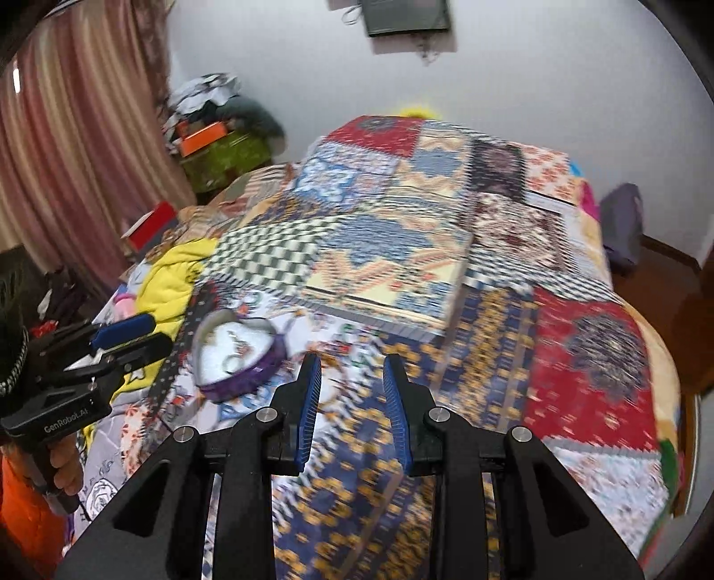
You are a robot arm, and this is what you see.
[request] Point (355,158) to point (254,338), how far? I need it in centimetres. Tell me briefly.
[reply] About 52.1 cm, straight-line.
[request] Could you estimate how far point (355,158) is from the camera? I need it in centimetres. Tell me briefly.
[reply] 61.0 cm from the camera.
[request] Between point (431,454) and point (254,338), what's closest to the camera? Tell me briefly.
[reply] point (431,454)
